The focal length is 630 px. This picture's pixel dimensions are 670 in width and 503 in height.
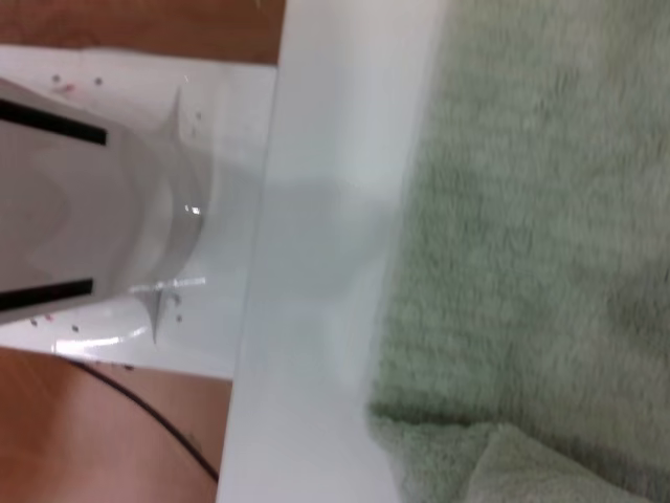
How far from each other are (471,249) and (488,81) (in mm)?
62

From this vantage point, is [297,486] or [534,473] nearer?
[534,473]

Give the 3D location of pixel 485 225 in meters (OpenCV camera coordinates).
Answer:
(0.053, -0.010, 0.236)

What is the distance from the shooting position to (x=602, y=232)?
0.230 m

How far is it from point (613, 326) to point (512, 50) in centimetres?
10.6

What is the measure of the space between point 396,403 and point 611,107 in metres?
0.134

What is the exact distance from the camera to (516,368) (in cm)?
23.5

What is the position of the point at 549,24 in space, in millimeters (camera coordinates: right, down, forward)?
(74, -82, 229)

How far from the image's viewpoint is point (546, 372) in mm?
234

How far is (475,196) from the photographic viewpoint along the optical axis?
0.774ft

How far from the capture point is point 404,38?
0.242 metres

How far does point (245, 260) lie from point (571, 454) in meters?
0.145

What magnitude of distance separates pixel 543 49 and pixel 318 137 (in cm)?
8.8

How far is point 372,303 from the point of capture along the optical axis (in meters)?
0.246

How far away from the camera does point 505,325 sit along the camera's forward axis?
236 mm

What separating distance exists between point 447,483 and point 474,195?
0.340 feet

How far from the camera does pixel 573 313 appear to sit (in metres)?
0.232

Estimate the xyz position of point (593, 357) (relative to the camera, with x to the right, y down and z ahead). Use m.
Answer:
(0.091, 0.038, 0.232)

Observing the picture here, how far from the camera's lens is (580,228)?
231 mm

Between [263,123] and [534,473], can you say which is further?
[263,123]
